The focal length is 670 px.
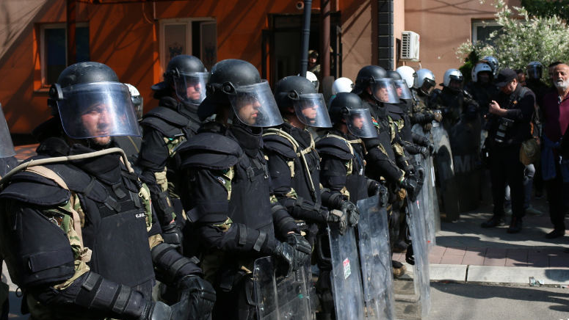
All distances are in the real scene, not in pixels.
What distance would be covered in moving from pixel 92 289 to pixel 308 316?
4.90ft

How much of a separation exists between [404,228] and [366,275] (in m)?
2.24

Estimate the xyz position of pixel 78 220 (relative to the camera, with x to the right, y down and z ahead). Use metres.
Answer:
(-0.80, 0.24, 2.75)

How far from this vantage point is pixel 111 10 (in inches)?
636

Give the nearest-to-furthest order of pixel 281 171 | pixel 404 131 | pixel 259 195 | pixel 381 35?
pixel 259 195 < pixel 281 171 < pixel 404 131 < pixel 381 35

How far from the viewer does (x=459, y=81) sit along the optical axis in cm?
981

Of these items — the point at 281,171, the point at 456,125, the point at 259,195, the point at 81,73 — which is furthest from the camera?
the point at 456,125

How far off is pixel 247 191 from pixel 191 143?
15.8 inches

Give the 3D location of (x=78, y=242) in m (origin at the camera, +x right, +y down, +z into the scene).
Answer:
(-0.79, 0.32, 2.70)

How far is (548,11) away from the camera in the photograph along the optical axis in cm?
1033

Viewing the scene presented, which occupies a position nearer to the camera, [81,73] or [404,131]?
[81,73]

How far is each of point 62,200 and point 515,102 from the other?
6.53 metres

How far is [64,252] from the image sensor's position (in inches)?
102

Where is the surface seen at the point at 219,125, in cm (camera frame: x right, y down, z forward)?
(-36, -20, 383)

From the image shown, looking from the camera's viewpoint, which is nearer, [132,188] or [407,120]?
[132,188]

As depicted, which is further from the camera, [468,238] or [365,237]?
[468,238]

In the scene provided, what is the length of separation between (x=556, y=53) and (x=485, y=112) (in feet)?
4.93

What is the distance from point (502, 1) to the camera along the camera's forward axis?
12327 mm

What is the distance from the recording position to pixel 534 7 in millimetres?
10485

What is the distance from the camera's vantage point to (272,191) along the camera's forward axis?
172 inches

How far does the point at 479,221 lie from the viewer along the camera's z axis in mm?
8794

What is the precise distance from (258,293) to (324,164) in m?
2.00

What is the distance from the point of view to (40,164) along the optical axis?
8.83 feet
